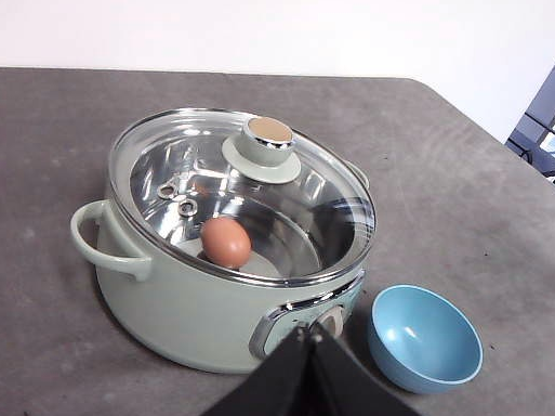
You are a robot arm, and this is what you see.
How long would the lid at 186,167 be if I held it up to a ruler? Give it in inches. 9.6 in
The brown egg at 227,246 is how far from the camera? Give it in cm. 46.3 cm
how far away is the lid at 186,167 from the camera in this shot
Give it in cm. 46.4 cm
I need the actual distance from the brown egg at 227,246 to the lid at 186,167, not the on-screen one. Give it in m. 0.084 m
